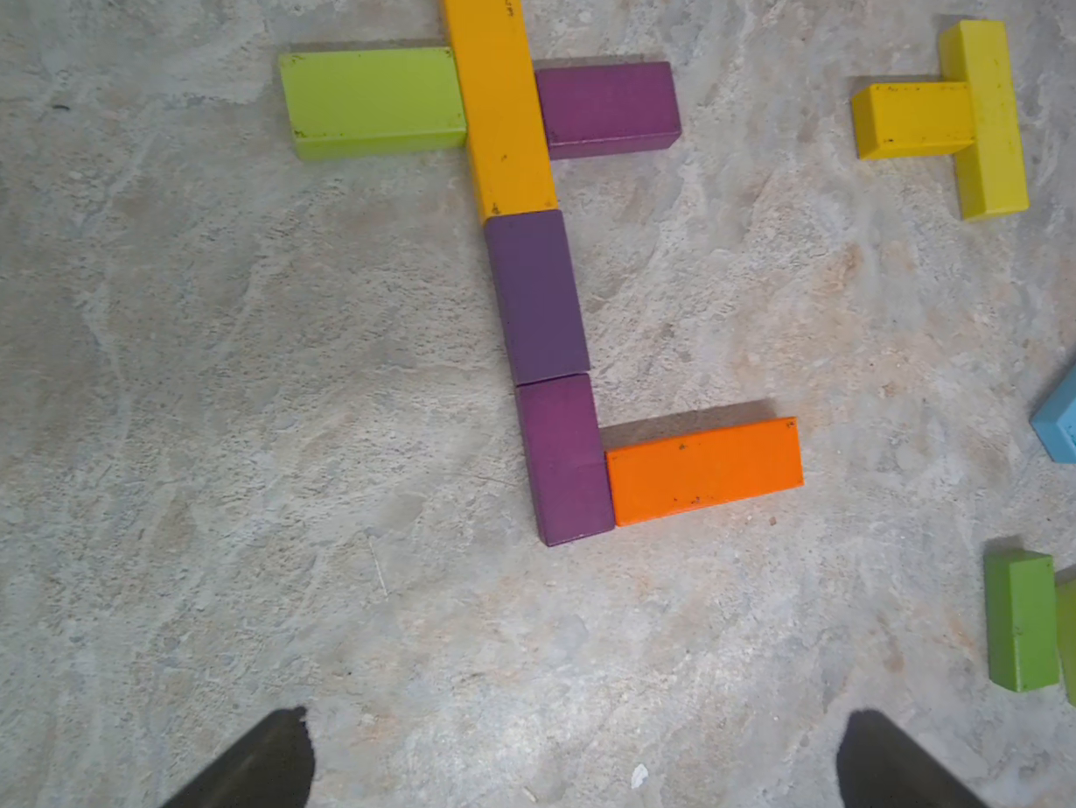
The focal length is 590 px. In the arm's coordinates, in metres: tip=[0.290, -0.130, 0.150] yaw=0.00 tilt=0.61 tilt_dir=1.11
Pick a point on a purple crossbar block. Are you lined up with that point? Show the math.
Purple crossbar block: at (554, 405)
Spot straight below the gripper: (476, 564)
Gap right in the image ≈ 0.026 m
Gap up in the image ≈ 0.056 m
Image right, in the arm's axes = (cos(yaw), sin(yaw)) = (cos(0.00), sin(0.00)) = (1.000, 0.000)
Image up, in the arm's axes = (-sin(yaw), cos(yaw)) = (0.000, 1.000)
Move = gap right × image right + gap up × image up = 0.026 × (1.000, 0.000) + 0.056 × (0.000, 1.000) = (0.026, 0.056) m
Goal = tip + move = (0.290, -0.130) + (0.026, 0.056) = (0.316, -0.074) m
Distance to move = √(0.026² + 0.056²) = 0.062 m
Lined up (within 0.02 m)? 0.062 ≥ 0.02, so no
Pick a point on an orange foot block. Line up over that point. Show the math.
Orange foot block: at (676, 474)
Spot straight below the gripper: (476, 564)
Gap right in the image ≈ 0.076 m
Gap up in the image ≈ 0.031 m
Image right, in the arm's axes = (cos(yaw), sin(yaw)) = (cos(0.00), sin(0.00)) = (1.000, 0.000)
Image up, in the arm's axes = (-sin(yaw), cos(yaw)) = (0.000, 1.000)
Move = gap right × image right + gap up × image up = 0.076 × (1.000, 0.000) + 0.031 × (0.000, 1.000) = (0.076, 0.031) m
Goal = tip + move = (0.290, -0.130) + (0.076, 0.031) = (0.366, -0.099) m
Distance to move = √(0.076² + 0.031²) = 0.082 m
Already lined up (within 0.02 m)? 0.082 ≥ 0.02, so no
